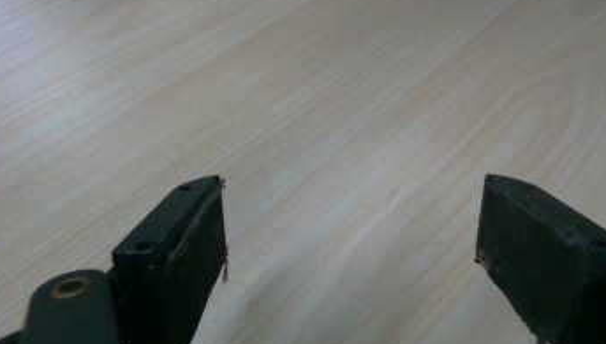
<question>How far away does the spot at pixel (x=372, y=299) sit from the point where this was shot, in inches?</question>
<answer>4.8 inches, roughly.</answer>
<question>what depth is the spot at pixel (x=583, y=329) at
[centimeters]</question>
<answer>It's about 6.4 centimeters away.</answer>
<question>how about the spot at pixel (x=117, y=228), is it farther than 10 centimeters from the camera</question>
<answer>yep</answer>
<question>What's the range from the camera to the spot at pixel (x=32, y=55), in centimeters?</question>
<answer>Somewhere near 19.3 centimeters.</answer>
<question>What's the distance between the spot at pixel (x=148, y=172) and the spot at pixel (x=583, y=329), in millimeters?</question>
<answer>That's roughly 143 millimeters.</answer>
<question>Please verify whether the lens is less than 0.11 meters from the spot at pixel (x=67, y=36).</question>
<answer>nope</answer>
